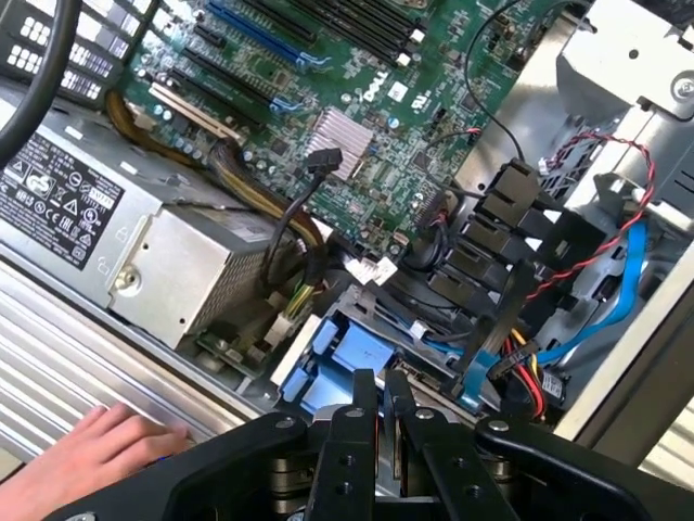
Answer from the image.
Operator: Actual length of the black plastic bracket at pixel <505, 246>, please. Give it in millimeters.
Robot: ~43 millimetres
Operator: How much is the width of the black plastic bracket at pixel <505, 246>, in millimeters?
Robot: ~17 millimetres
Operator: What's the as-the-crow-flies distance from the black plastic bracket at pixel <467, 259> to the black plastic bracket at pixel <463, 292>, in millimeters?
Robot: ~22 millimetres
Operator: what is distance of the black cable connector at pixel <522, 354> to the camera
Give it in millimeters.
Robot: ~182 millimetres
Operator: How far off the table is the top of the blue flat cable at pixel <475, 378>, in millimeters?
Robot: ~213 millimetres
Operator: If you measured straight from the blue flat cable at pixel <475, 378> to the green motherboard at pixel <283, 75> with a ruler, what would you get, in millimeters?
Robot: ~290 millimetres
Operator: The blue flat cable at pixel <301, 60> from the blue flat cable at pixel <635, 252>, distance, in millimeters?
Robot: ~268 millimetres
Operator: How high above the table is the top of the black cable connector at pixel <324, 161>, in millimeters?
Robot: ~79 millimetres
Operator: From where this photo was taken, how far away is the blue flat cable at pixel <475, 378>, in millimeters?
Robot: ~177 millimetres
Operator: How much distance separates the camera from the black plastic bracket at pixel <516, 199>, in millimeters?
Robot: ~272 millimetres
